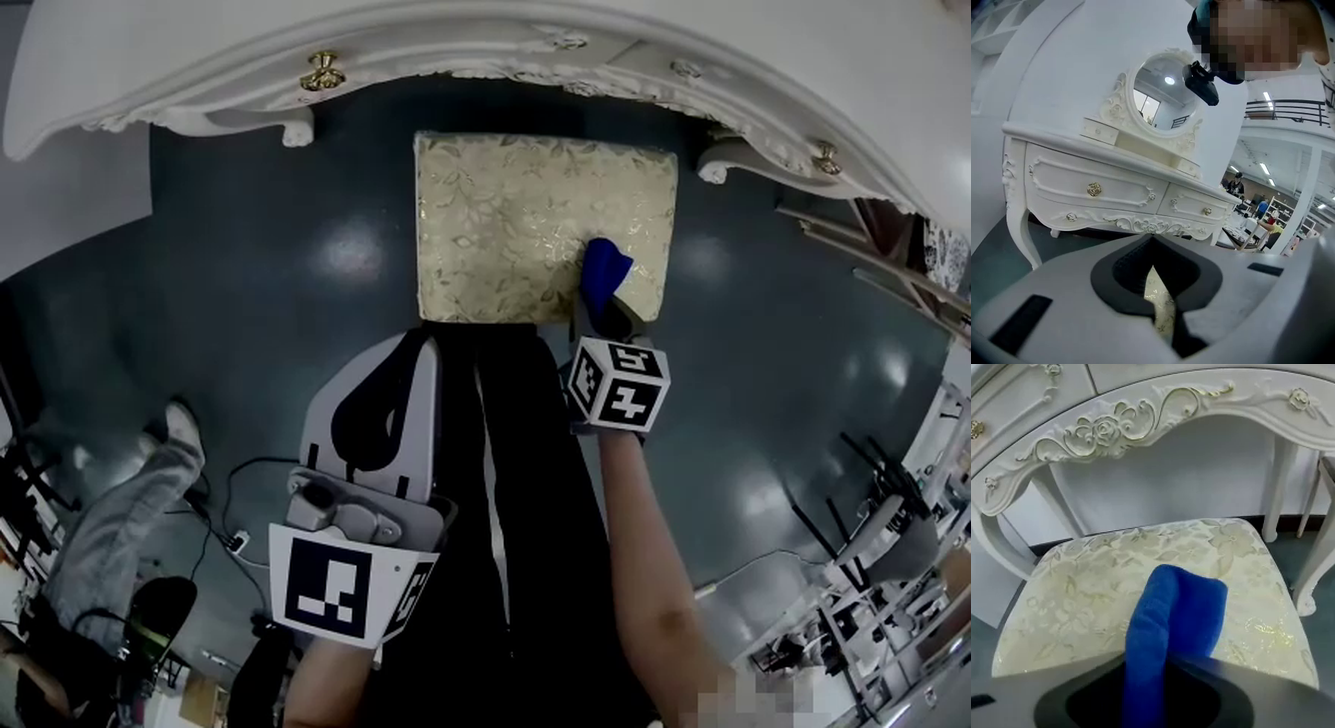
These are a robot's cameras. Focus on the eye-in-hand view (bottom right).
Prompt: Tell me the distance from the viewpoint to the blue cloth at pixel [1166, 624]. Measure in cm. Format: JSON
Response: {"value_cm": 9.3}

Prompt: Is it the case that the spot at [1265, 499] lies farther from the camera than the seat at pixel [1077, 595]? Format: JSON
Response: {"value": true}

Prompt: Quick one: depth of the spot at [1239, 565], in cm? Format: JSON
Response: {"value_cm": 15.1}

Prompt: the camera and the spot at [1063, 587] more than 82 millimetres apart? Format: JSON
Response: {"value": true}

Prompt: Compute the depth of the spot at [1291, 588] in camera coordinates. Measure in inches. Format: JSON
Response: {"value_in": 20.7}

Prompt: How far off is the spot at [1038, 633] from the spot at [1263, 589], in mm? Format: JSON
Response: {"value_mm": 228}

